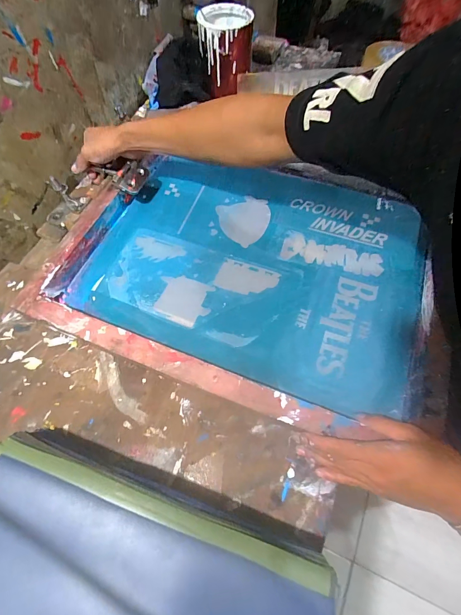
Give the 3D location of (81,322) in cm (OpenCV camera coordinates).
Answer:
(-19.4, 2.0, 41.6)

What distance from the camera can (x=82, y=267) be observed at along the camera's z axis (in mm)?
503

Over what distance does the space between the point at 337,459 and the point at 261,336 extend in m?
0.175

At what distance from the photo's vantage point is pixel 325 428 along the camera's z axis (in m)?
0.346

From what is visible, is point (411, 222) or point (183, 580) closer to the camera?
point (183, 580)

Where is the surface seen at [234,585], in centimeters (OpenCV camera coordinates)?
(0.4, 23.9, 27.5)

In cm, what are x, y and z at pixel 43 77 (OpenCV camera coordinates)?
(-30.1, -37.0, 51.3)

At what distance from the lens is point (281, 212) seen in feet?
1.820

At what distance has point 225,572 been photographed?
279 millimetres

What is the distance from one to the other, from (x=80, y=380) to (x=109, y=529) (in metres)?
0.194

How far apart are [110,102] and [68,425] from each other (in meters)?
0.630

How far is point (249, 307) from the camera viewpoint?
46.5 cm

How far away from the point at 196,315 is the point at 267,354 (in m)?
0.115

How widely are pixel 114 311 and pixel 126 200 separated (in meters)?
0.219

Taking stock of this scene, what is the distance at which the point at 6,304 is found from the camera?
483 mm

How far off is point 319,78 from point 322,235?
0.385m

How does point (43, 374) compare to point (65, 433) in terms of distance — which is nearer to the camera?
point (65, 433)

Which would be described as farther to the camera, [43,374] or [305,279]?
[305,279]

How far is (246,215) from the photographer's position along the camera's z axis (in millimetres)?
555

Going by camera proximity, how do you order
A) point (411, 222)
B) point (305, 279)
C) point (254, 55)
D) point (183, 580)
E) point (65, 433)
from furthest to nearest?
point (254, 55), point (411, 222), point (305, 279), point (65, 433), point (183, 580)

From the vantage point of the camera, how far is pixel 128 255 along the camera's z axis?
0.514m

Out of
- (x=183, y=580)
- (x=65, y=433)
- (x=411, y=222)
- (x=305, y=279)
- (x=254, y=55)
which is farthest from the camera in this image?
(x=254, y=55)

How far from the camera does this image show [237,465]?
36.7 cm
